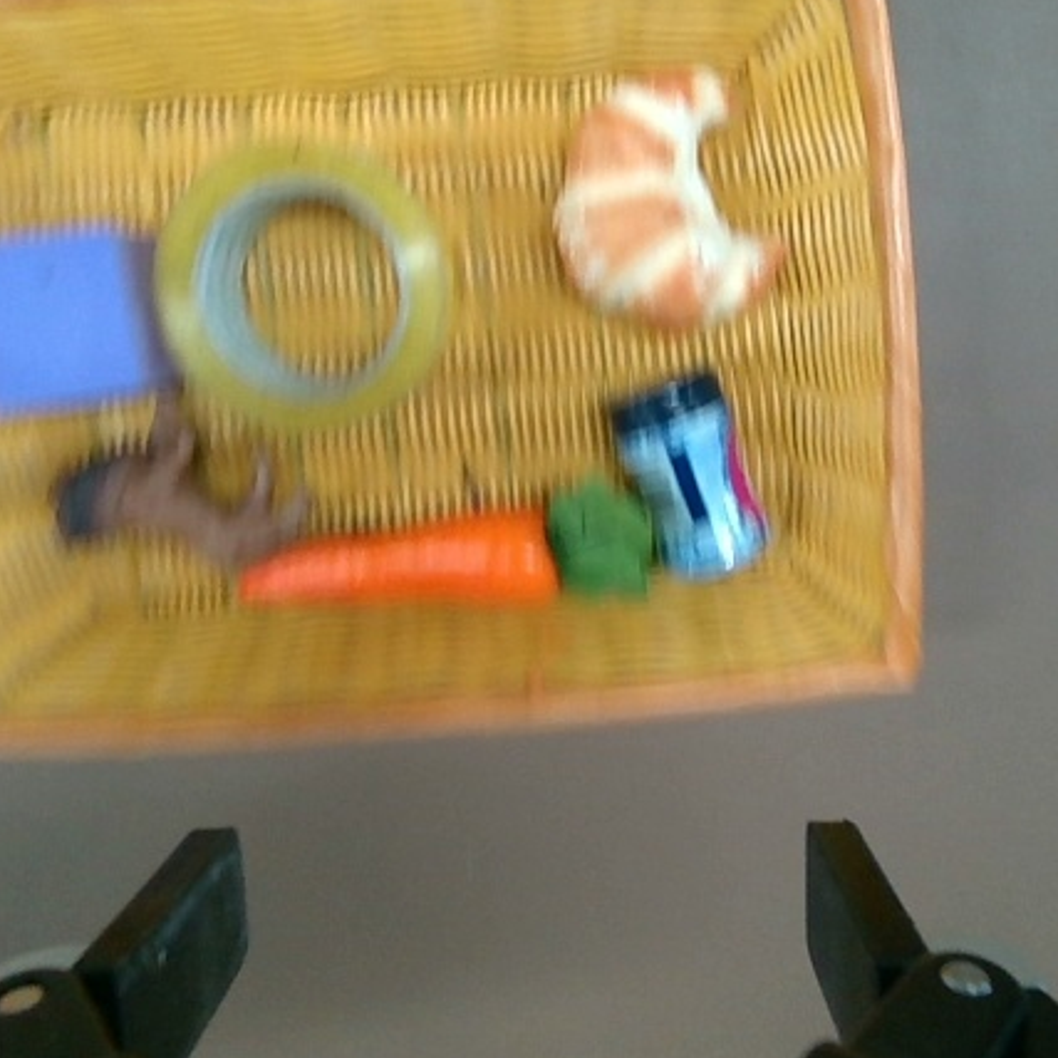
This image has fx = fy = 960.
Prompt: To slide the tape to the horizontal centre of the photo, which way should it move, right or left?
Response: right

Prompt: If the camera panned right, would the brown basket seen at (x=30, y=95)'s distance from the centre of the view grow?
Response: yes

